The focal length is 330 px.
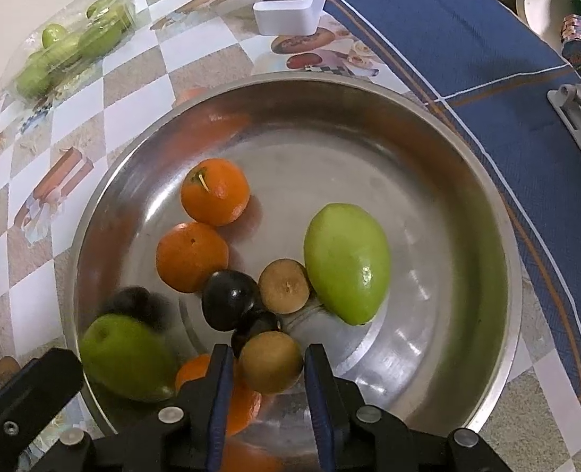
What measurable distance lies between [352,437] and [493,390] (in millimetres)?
78

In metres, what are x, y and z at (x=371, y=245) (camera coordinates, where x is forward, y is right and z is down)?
(0.132, 0.034, 0.004)

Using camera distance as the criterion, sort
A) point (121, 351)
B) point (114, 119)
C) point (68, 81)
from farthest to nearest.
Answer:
point (68, 81) → point (114, 119) → point (121, 351)

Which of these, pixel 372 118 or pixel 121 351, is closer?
pixel 121 351

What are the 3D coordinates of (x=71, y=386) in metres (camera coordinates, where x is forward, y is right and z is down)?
(0.086, -0.076, 0.051)

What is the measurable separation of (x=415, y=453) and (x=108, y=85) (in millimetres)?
348

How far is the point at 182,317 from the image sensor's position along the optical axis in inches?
6.64

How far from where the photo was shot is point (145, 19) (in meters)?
0.296

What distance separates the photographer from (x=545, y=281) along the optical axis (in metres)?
0.145

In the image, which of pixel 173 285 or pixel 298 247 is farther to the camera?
pixel 298 247

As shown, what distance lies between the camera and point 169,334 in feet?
0.545

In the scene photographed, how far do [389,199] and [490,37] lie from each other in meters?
0.216

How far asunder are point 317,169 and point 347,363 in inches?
4.24

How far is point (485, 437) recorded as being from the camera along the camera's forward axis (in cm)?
12.1

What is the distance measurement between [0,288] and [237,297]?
24.4 cm

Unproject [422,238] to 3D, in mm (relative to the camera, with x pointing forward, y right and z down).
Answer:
(163, 70, 0)

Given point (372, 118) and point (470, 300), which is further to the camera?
point (372, 118)

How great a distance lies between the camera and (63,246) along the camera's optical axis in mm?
200

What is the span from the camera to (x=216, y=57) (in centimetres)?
24.1

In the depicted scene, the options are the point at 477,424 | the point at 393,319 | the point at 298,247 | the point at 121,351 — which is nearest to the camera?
the point at 477,424

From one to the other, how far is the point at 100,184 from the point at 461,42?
297mm

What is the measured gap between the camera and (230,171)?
0.537 ft

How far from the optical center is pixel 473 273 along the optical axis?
5.58 inches
